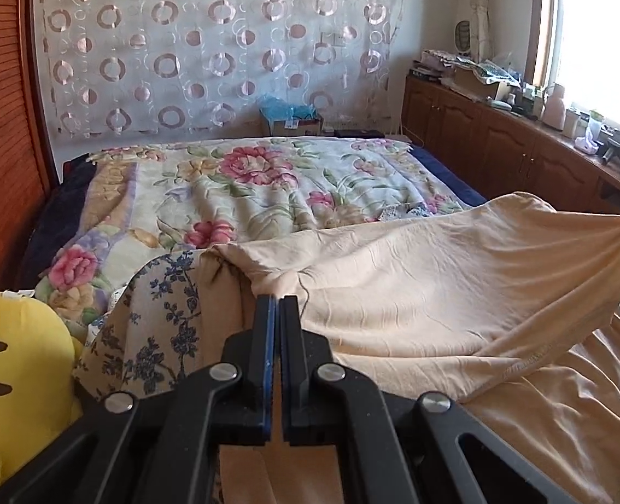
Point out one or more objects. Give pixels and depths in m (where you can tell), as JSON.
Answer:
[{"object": "floral quilt", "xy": [259, 184], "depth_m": 1.038}, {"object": "cream-coloured garment", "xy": [434, 288]}]

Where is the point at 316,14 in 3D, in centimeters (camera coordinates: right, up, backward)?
(7.2, 138.1, -162.1)

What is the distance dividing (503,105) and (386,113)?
850 mm

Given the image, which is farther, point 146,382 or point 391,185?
point 391,185

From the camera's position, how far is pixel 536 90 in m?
1.460

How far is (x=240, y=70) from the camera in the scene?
1.716 m

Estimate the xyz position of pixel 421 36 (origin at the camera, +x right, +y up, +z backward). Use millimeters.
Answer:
(814, 1454, -1897)

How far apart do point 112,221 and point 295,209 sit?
0.489m

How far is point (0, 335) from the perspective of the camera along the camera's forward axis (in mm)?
282

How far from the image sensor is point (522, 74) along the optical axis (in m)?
1.541

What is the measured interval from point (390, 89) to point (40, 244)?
86.15 inches

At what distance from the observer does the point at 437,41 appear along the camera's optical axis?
1.955 metres

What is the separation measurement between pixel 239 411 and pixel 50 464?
46 mm

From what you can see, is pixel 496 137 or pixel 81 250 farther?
pixel 496 137

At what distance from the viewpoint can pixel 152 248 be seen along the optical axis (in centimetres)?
72.5

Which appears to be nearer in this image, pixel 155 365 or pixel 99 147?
pixel 155 365

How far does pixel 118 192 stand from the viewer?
2.768 ft

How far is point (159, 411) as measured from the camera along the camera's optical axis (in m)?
0.069
